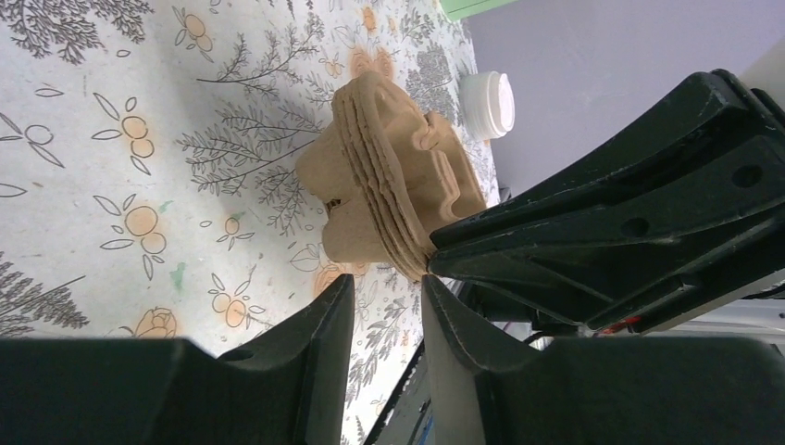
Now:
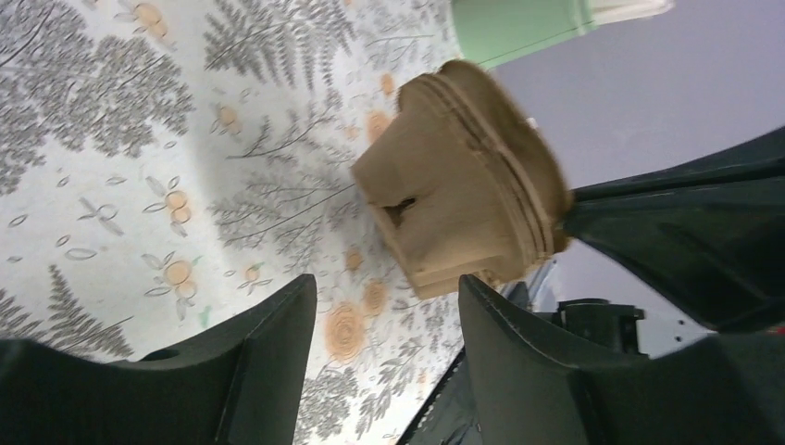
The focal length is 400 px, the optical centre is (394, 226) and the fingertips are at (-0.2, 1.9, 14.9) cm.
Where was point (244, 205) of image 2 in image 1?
[220, 142]
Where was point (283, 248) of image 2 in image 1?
[266, 197]
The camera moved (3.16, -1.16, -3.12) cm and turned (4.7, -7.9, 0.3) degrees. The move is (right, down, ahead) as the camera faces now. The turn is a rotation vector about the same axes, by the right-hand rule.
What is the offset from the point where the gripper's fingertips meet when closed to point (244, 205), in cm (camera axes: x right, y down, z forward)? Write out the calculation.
In image 1: (220, 142)
Lens distortion: small
Corrected for the turn = (220, 142) rotated by (-4.7, 7.9, -0.3) degrees = (284, 180)
Parallax in x = 284 - 244 = 40 px
Pixels from centre = 284 - 394 = -110 px
Depth = (focal length · move right - pixels from centre · move ahead) / parallax = (400 · 3.16 - (-110) · (-3.12)) / 40 = (1264 - 343.2) / 40 = 920.8 / 40 = 23.0 cm
Right of the camera = (x - centre x) · depth / focal length = (244 - 394) · 23.0 / 400 = -8.6 cm
Down from the camera = (y - centre y) · depth / focal length = (205 - 226) · 23.0 / 400 = -1.2 cm
Offset = (right, down, depth) - fingertips = (-8.6, -1.2, 23.0) - (-0.2, 1.9, 14.9) = (-8.4, -3.1, 8.1) cm
Would the fingertips close on that exact spot? no
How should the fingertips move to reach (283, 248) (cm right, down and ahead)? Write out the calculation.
In image 1: (266, 197)
Lens distortion: small
Corrected for the turn = (266, 197) rotated by (-4.7, 7.9, -0.3) degrees = (325, 231)
Parallax in x = 325 - 283 = 42 px
Pixels from centre = 325 - 394 = -69 px
Depth = (focal length · move right - pixels from centre · move ahead) / parallax = (400 · 3.16 - (-69) · (-3.12)) / 42 = (1264 - 215.28) / 42 = 1048.72 / 42 = 25.0 cm
Right of the camera = (x - centre x) · depth / focal length = (283 - 394) · 25.0 / 400 = -6.9 cm
Down from the camera = (y - centre y) · depth / focal length = (248 - 226) · 25.0 / 400 = 1.4 cm
Offset = (right, down, depth) - fingertips = (-6.9, 1.4, 25.0) - (-0.2, 1.9, 14.9) = (-6.7, -0.5, 10.1) cm
Would the fingertips close on that exact spot? no
